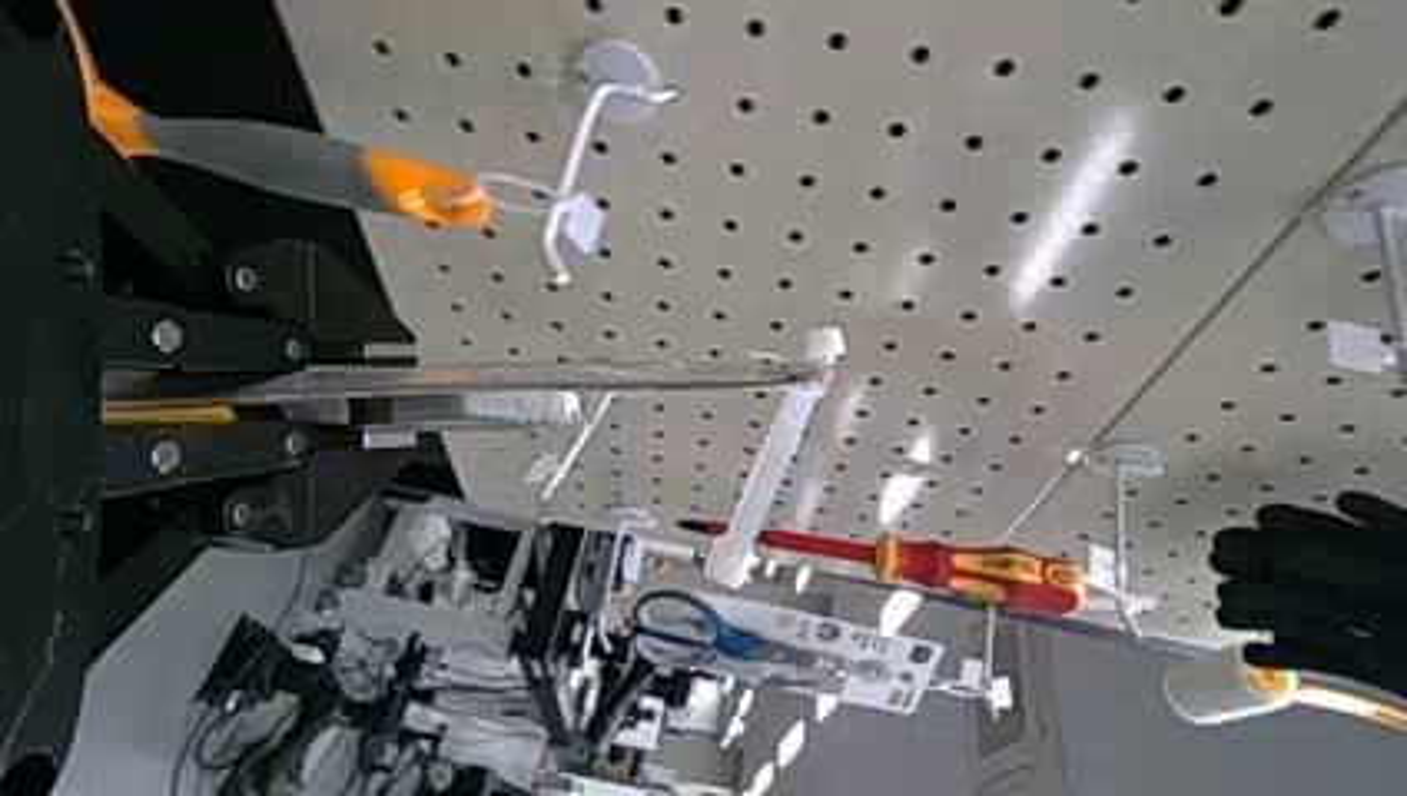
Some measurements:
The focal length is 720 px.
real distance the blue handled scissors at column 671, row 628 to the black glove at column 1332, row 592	363mm.
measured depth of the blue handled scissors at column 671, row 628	488mm.
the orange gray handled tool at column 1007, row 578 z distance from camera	339mm.
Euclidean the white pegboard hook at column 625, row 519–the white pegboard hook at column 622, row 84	352mm.
